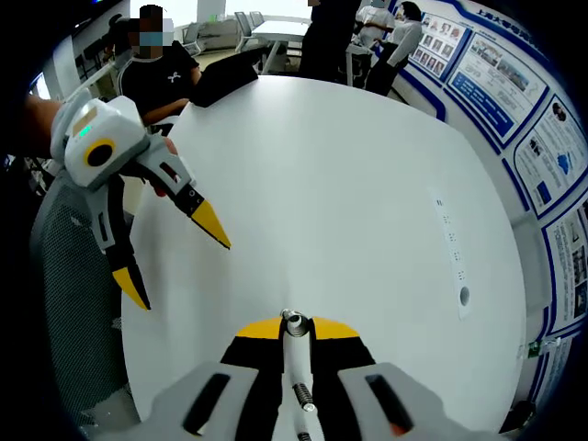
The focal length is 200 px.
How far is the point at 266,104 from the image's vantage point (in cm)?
38.9

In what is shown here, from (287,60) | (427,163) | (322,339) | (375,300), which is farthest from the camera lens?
(287,60)

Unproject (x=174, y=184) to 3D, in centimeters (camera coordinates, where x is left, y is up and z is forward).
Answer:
(10.4, 3.7, 13.8)

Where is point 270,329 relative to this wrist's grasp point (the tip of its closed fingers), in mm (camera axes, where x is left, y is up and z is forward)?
(17, 11, -39)

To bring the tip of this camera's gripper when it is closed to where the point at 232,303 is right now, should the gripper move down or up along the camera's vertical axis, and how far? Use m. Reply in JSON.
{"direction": "down", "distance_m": 0.029}

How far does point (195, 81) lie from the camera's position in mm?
617

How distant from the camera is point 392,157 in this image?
1.230ft

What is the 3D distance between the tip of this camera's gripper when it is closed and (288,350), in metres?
0.111

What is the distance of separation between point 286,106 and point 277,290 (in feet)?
1.313

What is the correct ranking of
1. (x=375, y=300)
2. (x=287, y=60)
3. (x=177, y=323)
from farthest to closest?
(x=287, y=60) > (x=375, y=300) > (x=177, y=323)

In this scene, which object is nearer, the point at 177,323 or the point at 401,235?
the point at 177,323

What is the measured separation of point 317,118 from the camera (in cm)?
38.9

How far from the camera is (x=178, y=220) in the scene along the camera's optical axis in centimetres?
24.1

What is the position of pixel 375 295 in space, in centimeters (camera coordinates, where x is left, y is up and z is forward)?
(-10.7, -9.4, 24.2)

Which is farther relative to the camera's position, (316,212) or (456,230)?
(456,230)

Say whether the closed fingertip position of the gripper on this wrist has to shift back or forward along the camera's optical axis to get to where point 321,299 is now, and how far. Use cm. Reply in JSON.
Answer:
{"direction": "forward", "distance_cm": 10.4}

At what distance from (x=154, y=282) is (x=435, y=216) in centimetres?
49.7

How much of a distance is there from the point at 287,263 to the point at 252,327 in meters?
0.157

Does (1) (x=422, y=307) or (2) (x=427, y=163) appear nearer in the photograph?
(1) (x=422, y=307)

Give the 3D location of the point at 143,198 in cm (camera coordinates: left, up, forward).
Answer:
(25.2, 4.7, 24.4)

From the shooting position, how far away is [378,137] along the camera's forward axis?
15.69 inches

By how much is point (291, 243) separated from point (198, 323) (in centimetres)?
15.9

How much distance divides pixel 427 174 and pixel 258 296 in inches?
17.65

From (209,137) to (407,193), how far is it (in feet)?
1.309

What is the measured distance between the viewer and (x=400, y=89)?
2.192 meters

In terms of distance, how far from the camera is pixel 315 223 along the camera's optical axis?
27.3 cm

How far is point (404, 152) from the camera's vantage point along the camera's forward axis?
396mm
